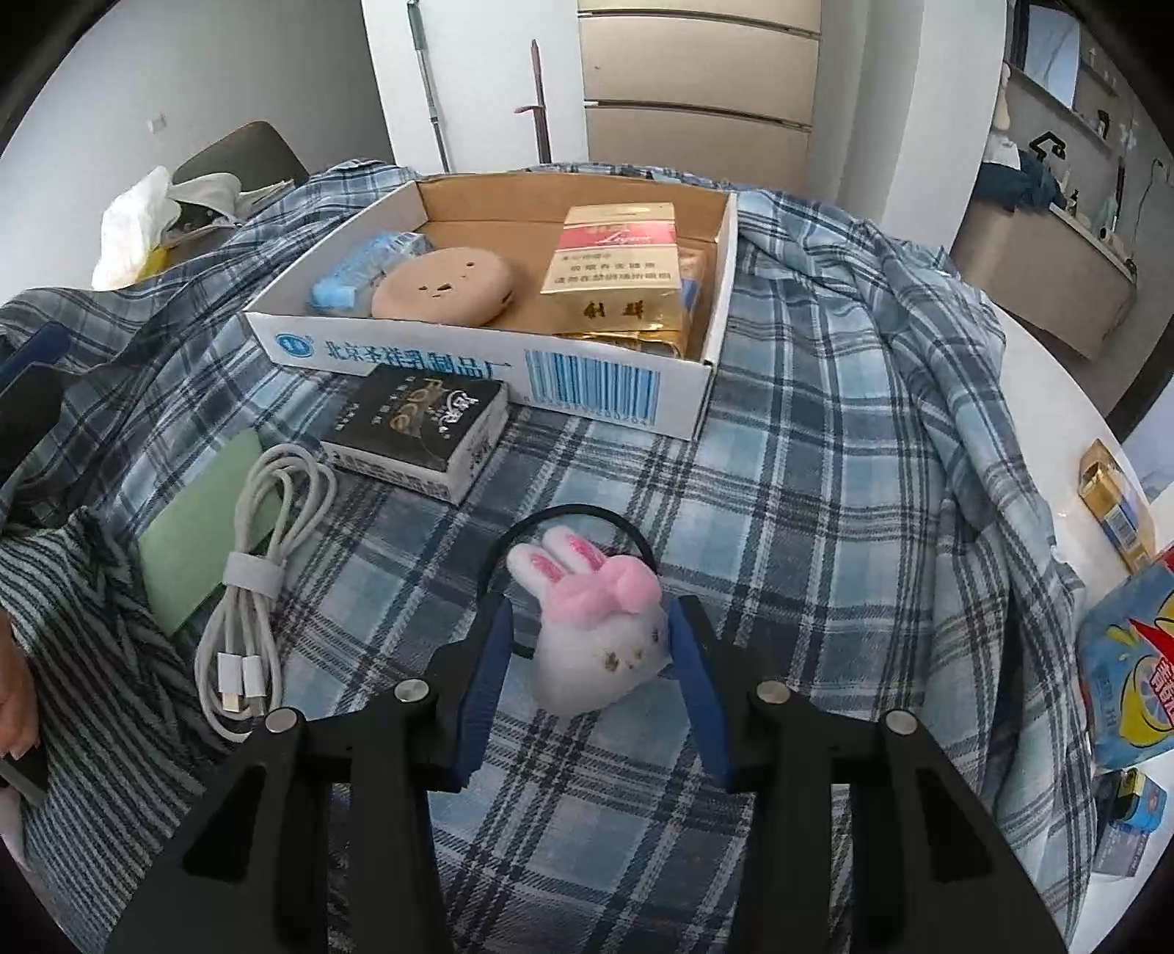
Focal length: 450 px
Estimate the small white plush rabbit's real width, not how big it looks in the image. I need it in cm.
3.1cm
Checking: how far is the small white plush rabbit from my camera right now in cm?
10.6cm
